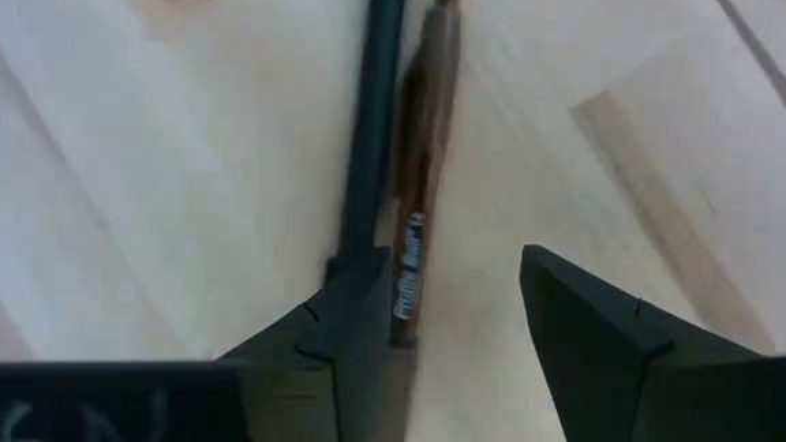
Q: In gripper terms, how much left/right and up/down until the tool tip points at the brown pen at pixel (430, 78)? Roughly is fine.
A: 1 centimetre to the left, 4 centimetres up
Q: Find the distance between the brown pen at pixel (430, 78) and the camera. Roughly is fine.
A: 11 centimetres
